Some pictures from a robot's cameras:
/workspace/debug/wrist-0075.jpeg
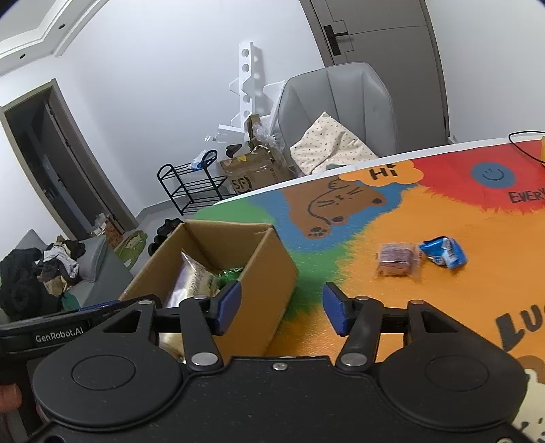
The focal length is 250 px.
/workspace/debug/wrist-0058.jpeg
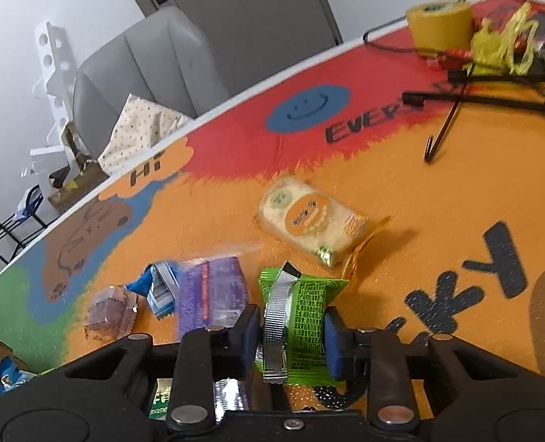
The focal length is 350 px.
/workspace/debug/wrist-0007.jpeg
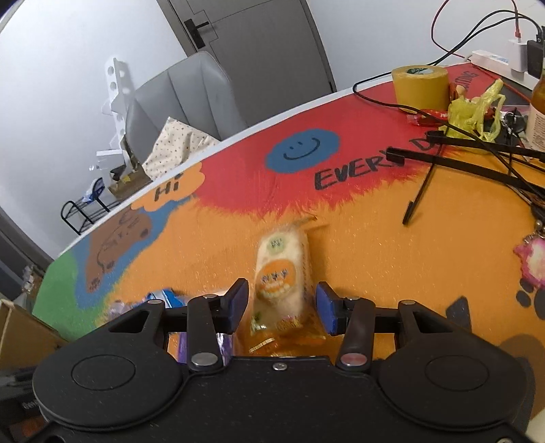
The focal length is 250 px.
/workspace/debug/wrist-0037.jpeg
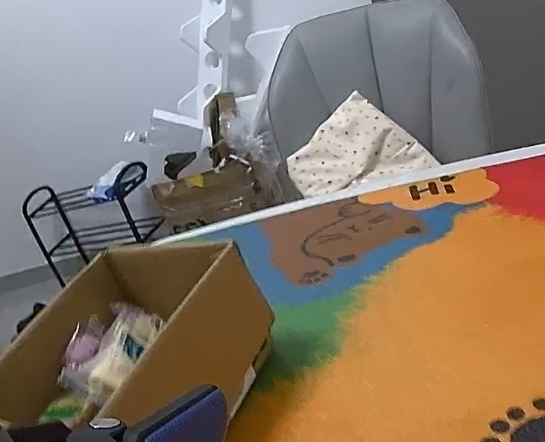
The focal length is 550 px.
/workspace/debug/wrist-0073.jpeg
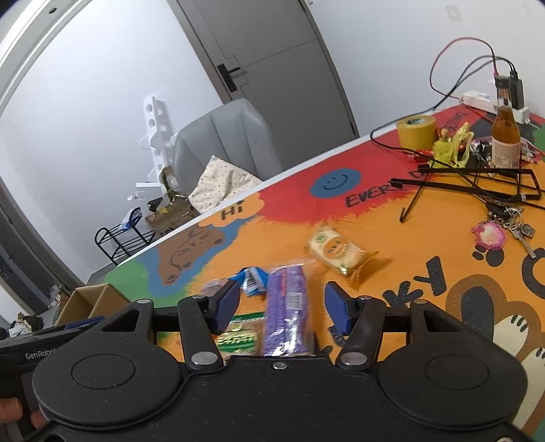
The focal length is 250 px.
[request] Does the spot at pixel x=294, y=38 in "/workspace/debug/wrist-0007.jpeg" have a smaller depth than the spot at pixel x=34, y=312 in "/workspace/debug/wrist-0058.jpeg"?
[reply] nope
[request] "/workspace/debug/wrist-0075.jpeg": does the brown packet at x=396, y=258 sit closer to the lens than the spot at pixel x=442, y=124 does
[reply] yep
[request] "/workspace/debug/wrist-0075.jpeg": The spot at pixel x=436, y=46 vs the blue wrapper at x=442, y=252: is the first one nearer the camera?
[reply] nope
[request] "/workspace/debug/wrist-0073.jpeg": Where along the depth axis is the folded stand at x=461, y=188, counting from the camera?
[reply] 28.0 centimetres
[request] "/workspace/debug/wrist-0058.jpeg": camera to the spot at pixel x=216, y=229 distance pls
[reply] 28.7 centimetres
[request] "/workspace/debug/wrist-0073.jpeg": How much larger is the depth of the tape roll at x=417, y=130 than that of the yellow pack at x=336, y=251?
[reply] 9.3 centimetres
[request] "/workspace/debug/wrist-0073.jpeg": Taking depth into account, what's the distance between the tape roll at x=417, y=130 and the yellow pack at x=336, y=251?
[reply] 27.8 centimetres
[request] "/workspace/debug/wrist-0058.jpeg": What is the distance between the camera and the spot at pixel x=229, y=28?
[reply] 164.5 centimetres
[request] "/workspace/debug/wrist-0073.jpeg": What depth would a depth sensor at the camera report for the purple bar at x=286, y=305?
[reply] 24.2 centimetres
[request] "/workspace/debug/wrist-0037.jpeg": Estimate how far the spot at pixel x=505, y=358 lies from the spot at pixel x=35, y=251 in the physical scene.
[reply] 273.8 centimetres
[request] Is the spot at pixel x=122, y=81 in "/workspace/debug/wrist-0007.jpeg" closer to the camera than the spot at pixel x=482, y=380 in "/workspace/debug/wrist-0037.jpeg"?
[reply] nope
